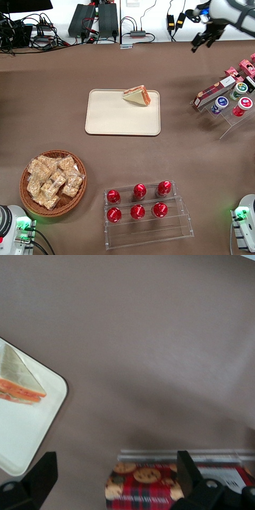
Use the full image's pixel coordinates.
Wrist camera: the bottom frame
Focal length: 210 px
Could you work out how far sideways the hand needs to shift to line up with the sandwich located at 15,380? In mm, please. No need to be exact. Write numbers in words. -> Left two hundred twenty-one millimetres.
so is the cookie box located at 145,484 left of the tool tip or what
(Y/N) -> N.
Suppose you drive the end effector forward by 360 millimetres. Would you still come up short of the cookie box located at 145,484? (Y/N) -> N.
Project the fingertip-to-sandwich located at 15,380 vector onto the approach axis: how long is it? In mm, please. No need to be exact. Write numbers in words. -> Two hundred fifty-one millimetres.
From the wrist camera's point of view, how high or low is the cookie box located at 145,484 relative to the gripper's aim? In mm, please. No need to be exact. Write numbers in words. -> Down one hundred thirty-one millimetres.
